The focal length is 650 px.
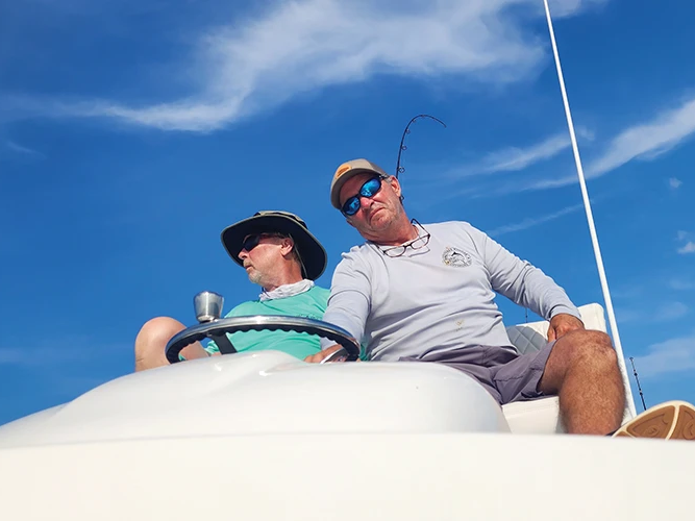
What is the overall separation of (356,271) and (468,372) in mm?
630

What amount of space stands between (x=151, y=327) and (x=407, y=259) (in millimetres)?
1011

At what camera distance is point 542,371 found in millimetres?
2023

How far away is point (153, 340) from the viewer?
7.41 feet

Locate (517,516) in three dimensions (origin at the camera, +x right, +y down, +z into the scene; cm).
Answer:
(13, 20, 51)

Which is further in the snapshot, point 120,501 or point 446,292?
point 446,292

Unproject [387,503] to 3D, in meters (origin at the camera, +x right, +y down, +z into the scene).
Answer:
(0.03, 0.20, 0.53)

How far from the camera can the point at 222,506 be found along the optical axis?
1.77 ft

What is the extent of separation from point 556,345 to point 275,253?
5.92ft

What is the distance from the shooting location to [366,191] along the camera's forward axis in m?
2.81

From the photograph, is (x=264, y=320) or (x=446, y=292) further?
(x=446, y=292)

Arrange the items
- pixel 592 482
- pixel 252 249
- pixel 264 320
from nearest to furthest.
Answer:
pixel 592 482 < pixel 264 320 < pixel 252 249

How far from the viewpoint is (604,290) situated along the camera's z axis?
12.6 ft

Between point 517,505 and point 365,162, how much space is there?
2.45 metres

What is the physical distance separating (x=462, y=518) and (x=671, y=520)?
0.52 ft

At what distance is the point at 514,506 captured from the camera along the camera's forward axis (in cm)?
52

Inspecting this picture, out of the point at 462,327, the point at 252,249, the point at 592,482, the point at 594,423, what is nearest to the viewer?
the point at 592,482

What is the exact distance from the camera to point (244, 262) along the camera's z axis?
350 cm

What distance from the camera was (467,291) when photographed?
98.4 inches

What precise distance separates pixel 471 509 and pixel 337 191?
7.85 feet

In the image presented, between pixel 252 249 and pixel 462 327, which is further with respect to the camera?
pixel 252 249

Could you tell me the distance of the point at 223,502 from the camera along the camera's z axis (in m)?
0.54

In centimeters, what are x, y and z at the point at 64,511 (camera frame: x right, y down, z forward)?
(-24, 21, 55)
